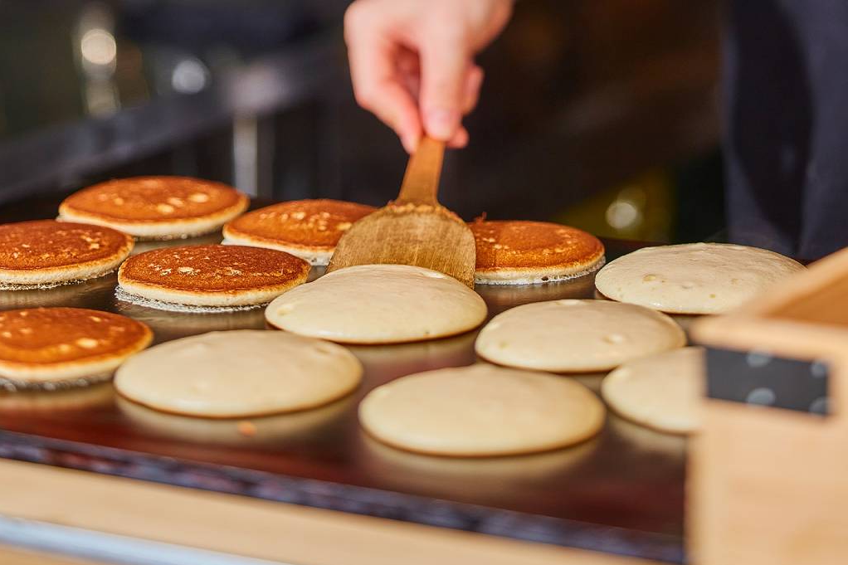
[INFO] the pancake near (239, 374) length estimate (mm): 109
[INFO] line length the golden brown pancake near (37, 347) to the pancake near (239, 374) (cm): 10.2
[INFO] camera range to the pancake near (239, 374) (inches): 31.9
